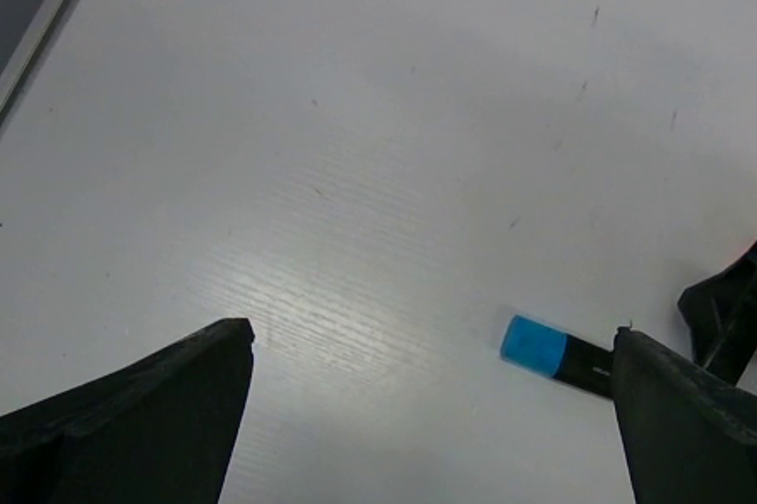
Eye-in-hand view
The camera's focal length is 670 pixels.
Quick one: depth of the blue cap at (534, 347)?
14.8 in.
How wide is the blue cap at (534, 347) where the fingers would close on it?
1.4 in.
